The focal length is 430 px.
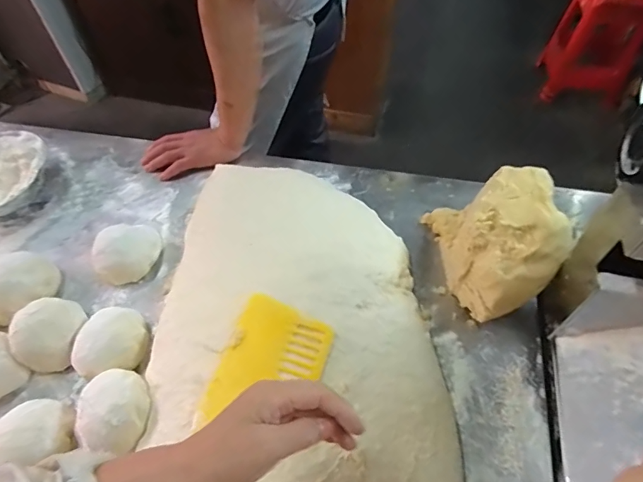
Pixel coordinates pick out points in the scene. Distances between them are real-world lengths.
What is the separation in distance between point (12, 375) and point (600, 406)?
0.699 m

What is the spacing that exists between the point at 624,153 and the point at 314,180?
467 millimetres

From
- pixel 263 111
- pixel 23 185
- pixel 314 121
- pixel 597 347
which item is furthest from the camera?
pixel 314 121

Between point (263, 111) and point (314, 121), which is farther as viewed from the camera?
point (314, 121)

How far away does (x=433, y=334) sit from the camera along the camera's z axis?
58.6 cm

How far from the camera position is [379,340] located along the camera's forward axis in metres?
0.527

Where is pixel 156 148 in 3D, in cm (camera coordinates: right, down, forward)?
(-30.3, -17.0, 78.9)

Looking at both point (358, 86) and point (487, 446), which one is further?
point (358, 86)

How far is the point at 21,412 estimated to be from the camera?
0.508m

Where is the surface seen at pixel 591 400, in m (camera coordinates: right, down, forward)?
(0.293, 0.173, 0.465)

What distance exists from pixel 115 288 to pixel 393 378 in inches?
16.80

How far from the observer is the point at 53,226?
0.717m

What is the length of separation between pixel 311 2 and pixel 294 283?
0.567 m

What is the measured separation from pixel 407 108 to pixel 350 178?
1.499m

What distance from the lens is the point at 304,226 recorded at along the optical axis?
0.617m

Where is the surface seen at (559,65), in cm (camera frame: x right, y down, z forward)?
(112.1, -82.7, 201.4)

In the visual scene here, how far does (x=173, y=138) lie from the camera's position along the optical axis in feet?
2.608

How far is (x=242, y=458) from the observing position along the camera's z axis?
30.0 centimetres

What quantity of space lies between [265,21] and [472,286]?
24.15 inches

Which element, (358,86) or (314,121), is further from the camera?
(358,86)

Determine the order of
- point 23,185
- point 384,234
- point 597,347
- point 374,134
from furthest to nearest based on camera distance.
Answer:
point 374,134
point 23,185
point 384,234
point 597,347

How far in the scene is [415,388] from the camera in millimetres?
502

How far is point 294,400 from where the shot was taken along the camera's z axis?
32.6 centimetres
